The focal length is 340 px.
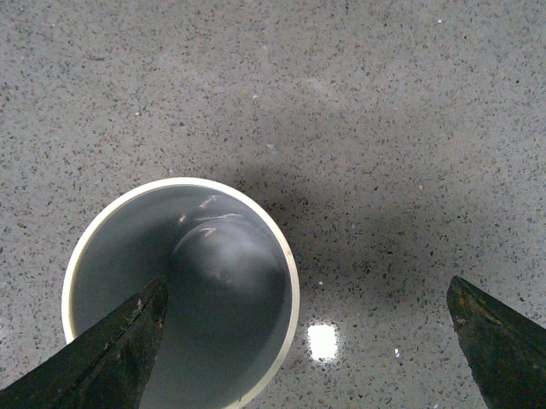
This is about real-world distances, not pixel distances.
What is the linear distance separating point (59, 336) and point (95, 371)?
169mm

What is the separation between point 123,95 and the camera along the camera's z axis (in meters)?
0.22

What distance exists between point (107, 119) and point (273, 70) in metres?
0.11

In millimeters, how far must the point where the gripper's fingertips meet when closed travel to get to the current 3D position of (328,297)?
109

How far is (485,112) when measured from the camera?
21.7 cm

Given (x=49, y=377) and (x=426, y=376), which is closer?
(x=49, y=377)

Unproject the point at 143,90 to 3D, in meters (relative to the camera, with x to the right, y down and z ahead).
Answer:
(-0.085, -0.078, 0.222)

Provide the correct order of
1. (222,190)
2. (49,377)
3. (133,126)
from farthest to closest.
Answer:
(133,126), (222,190), (49,377)

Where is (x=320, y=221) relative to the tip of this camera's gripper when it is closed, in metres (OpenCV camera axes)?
(0.021, -0.015, 0.108)

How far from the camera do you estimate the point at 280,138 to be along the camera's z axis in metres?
0.22

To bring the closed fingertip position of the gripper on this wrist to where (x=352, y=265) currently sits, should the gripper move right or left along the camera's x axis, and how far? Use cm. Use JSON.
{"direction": "right", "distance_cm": 4.0}

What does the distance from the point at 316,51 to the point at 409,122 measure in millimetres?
76

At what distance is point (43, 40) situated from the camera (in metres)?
0.23

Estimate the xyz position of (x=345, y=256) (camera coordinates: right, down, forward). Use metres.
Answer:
(0.043, 0.029, 0.205)

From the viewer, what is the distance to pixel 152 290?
0.294 feet

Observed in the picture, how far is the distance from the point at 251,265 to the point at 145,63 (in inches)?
5.94

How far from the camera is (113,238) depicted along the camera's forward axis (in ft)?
0.42

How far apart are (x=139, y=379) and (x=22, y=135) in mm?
209

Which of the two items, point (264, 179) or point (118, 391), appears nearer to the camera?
point (118, 391)

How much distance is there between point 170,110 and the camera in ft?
0.72

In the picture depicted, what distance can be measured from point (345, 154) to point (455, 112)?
0.254 ft

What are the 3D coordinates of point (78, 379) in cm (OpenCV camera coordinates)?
(-3.6, 3.1, 6.2)

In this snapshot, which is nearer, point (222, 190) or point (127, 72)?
point (222, 190)

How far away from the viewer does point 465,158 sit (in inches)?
8.37

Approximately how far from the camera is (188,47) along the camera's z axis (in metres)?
0.23

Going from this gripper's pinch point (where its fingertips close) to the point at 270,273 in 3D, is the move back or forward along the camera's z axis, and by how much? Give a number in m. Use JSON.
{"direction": "forward", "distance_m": 0.103}

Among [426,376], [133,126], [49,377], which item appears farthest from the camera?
[133,126]
